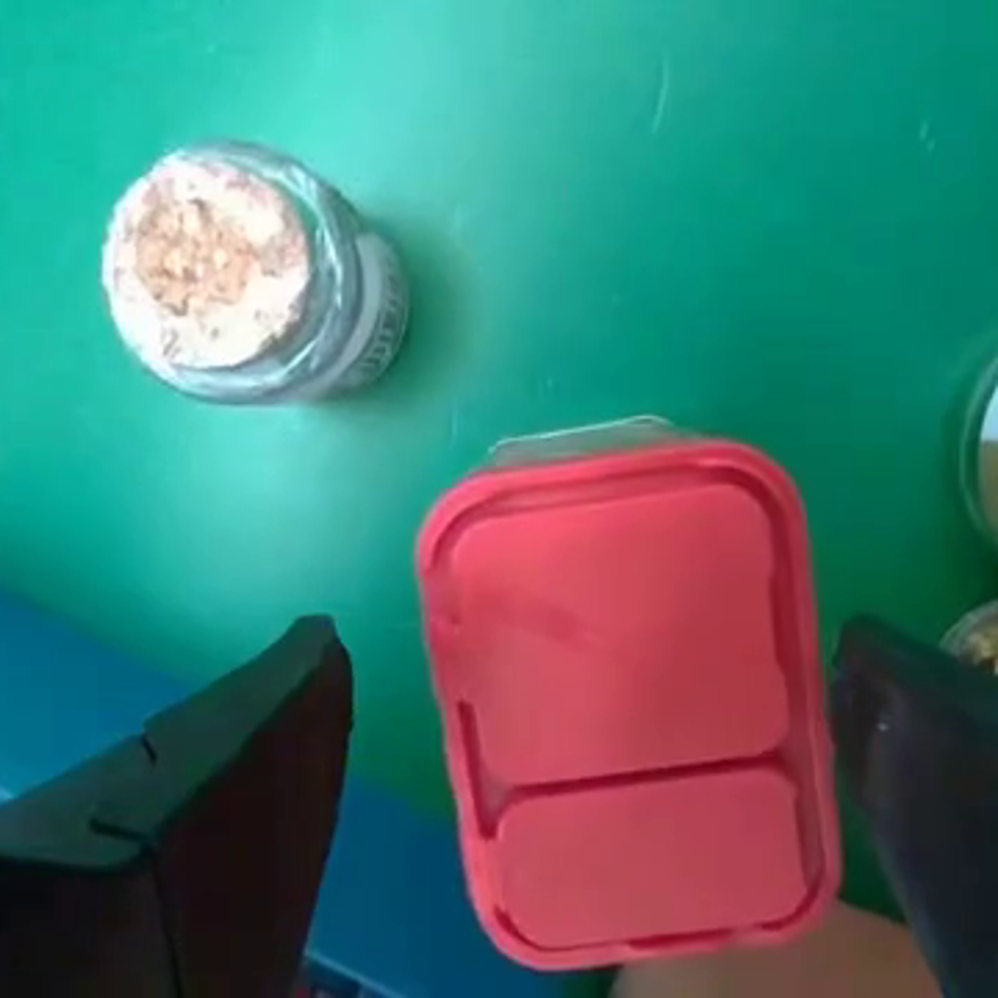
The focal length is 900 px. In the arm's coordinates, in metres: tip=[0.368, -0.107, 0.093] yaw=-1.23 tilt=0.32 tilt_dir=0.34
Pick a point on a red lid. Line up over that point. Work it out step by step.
Red lid: at (611, 564)
Where the gripper would land: (587, 663)
Gap right in the image: about 0.002 m
Gap up in the image: about 0.012 m
Image right, in the arm's axes = (cos(yaw), sin(yaw)) = (cos(-1.23), sin(-1.23)) = (0.334, -0.942)
Image up, in the arm's axes = (-sin(yaw), cos(yaw)) = (0.942, 0.334)
Move = gap right * image right + gap up * image up = 0.002 * (0.334, -0.942) + 0.012 * (0.942, 0.334) = (0.012, 0.002) m
New position = tip + move = (0.368, -0.107) + (0.012, 0.002) = (0.380, -0.105) m
Length of the move = sqrt(0.012^2 + 0.002^2) = 0.012 m
Lined up before moving (within 0.02 m)? 0.012 < 0.02, so yes
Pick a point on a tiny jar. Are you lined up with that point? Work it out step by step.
Tiny jar: at (253, 278)
Where the gripper would land: (587, 663)
Gap right in the image: about -0.045 m
Gap up in the image: about 0.050 m
Image right, in the arm's axes = (cos(yaw), sin(yaw)) = (cos(-1.23), sin(-1.23)) = (0.334, -0.942)
Image up, in the arm's axes = (-sin(yaw), cos(yaw)) = (0.942, 0.334)
Move = gap right * image right + gap up * image up = -0.045 * (0.334, -0.942) + 0.050 * (0.942, 0.334) = (0.032, 0.059) m
New position = tip + move = (0.368, -0.107) + (0.032, 0.059) = (0.400, -0.048) m
Length of the move = sqrt(0.032^2 + 0.059^2) = 0.067 m
Lined up (within 0.02 m)? 0.067 >= 0.02, so no
